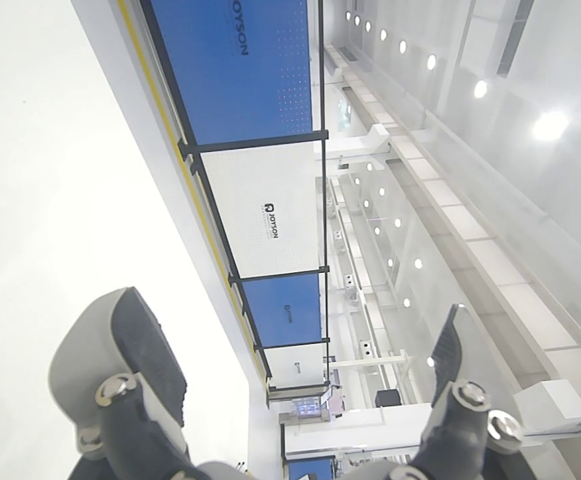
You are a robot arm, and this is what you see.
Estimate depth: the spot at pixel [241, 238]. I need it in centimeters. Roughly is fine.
approximately 274 cm

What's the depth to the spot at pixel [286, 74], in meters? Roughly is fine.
approximately 2.25 m

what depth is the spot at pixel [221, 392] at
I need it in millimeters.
approximately 693 mm

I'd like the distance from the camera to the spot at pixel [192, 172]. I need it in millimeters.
approximately 2447 mm

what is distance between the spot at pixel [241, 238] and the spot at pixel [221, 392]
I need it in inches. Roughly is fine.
approximately 83 in

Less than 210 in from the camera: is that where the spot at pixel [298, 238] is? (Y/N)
Y

